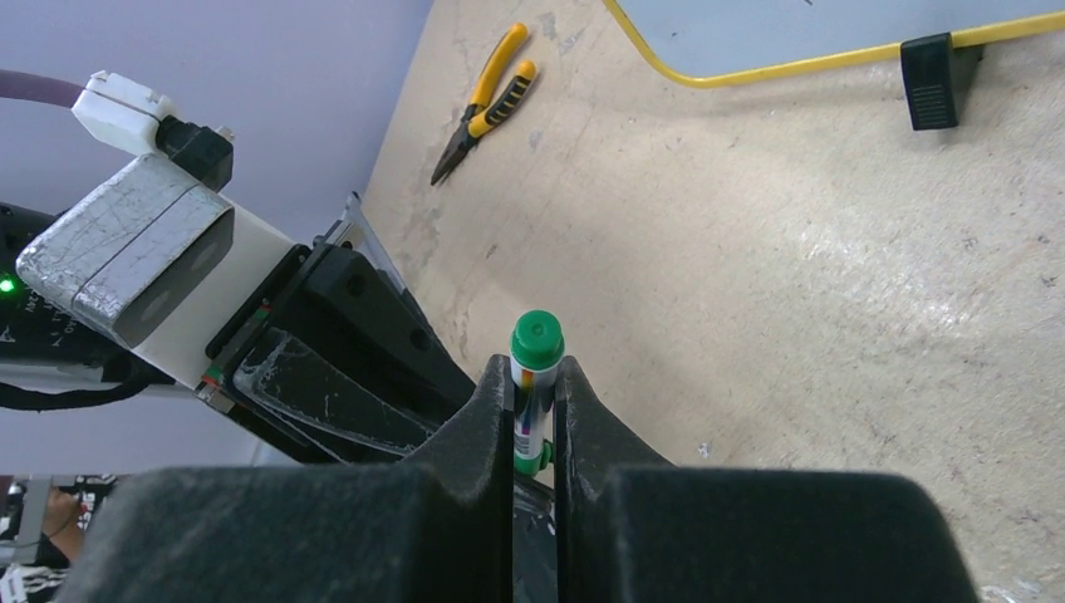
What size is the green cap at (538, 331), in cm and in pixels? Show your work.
Actual size ≈ 1.2 cm
Endpoints: (538, 310), (538, 369)
Size in pixels = 369 − 310 = 59 px
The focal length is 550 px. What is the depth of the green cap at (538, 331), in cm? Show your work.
Distance from the camera = focal length × actual size / size in pixels = 550 × 1.2 / 59 = 11.2 cm
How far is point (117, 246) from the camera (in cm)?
12.6
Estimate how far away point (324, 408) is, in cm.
18.0
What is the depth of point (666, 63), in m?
0.25
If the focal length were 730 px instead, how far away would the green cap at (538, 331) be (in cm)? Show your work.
Distance from the camera = focal length × actual size / size in pixels = 730 × 1.2 / 59 = 14.8 cm
